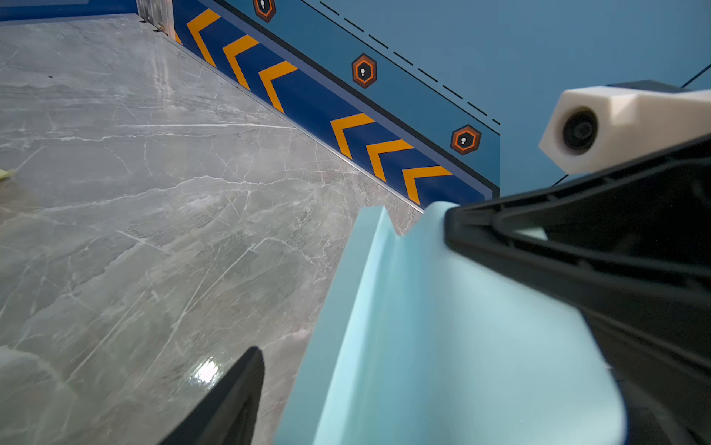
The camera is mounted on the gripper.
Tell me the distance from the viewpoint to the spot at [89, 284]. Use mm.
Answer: around 198 mm
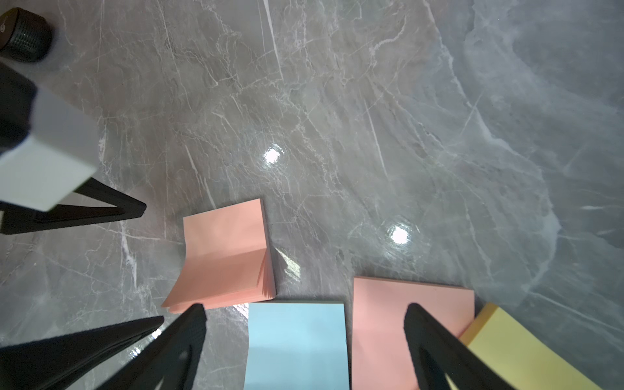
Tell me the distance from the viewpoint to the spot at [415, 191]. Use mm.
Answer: around 168 mm
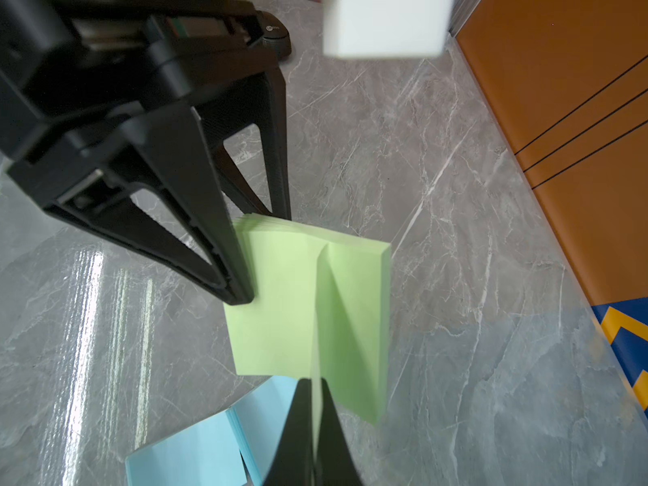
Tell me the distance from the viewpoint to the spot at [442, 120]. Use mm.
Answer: around 482 mm
